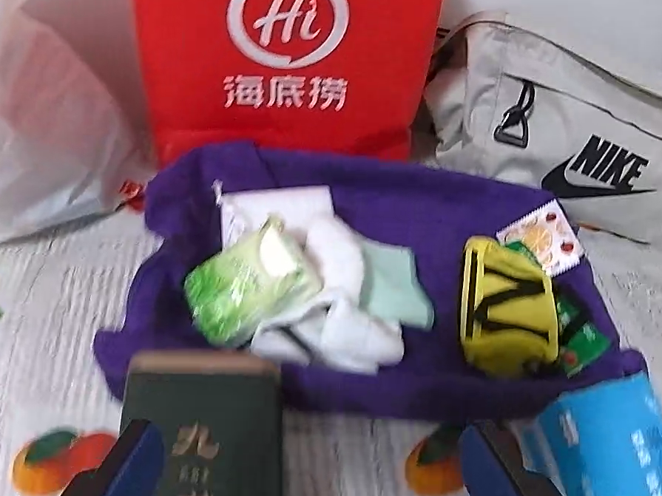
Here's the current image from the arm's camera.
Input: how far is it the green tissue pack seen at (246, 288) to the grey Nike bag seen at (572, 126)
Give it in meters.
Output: 0.33 metres
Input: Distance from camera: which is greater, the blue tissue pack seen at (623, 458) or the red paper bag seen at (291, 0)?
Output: The red paper bag
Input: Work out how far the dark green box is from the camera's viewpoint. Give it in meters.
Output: 0.19 metres
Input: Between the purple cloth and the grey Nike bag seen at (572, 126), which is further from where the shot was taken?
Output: The grey Nike bag
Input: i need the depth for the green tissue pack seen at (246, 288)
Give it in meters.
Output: 0.27 metres
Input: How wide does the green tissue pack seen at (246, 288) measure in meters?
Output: 0.08 metres
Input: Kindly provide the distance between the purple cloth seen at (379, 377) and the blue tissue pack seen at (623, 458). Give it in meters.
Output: 0.16 metres
